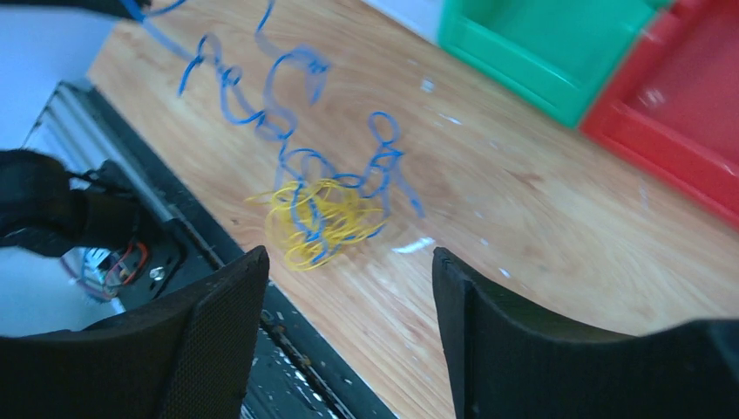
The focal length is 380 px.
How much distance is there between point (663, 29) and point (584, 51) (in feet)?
0.297

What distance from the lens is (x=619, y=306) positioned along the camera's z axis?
238 millimetres

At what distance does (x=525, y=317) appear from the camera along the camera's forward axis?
0.079m

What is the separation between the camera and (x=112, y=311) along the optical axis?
17.22 inches

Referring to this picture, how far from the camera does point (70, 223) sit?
34.9 centimetres

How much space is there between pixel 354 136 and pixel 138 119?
0.322m

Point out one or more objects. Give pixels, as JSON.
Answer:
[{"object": "yellow cable", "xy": [321, 223]}]

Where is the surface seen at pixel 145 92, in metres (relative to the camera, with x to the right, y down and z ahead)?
(-0.288, -0.150, 0.484)

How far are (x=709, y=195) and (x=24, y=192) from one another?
49.5 cm

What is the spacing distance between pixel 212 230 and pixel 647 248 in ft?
1.267

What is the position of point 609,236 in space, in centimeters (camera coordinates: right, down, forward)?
(16.1, 2.0, 24.6)

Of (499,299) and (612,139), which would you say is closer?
(499,299)

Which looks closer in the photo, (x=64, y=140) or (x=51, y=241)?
(x=51, y=241)

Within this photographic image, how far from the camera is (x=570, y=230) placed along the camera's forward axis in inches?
10.10

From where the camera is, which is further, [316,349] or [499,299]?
[316,349]

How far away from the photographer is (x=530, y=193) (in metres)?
0.271

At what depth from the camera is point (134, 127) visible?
48.2cm

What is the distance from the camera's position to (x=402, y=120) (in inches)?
12.73
